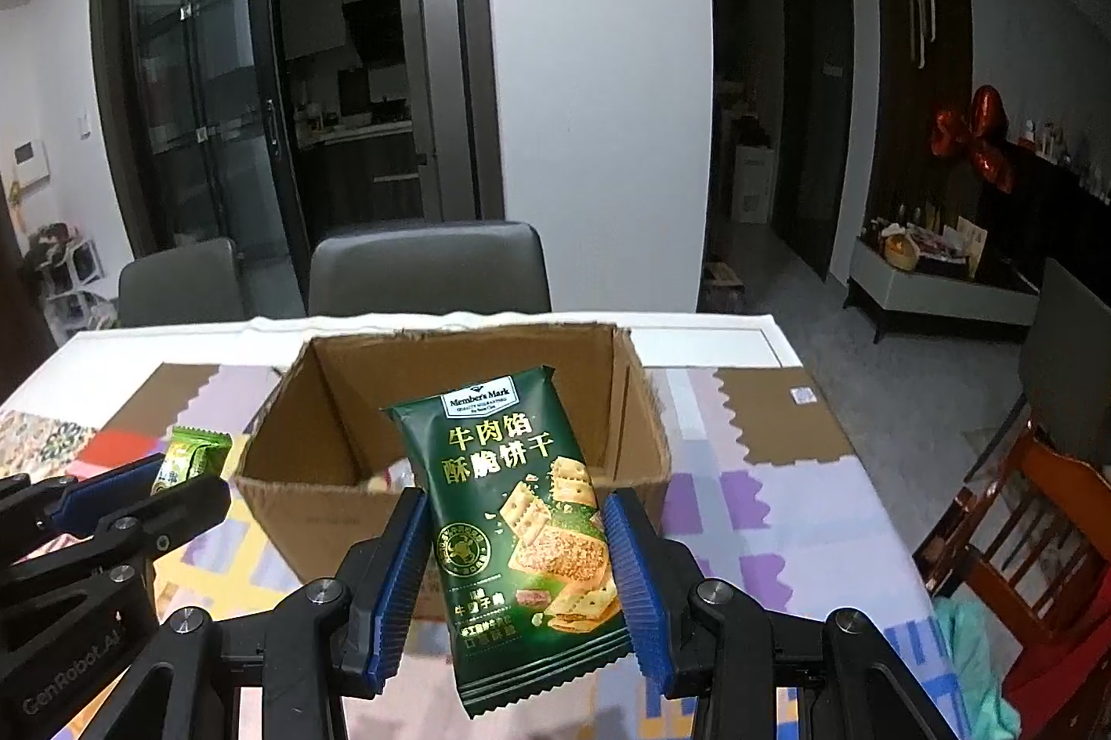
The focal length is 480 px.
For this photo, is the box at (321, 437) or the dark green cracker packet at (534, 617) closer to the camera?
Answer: The dark green cracker packet, by the look of it.
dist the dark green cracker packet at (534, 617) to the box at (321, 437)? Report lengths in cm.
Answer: They're about 29 cm apart.
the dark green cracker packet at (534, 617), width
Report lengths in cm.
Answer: Approximately 4 cm.
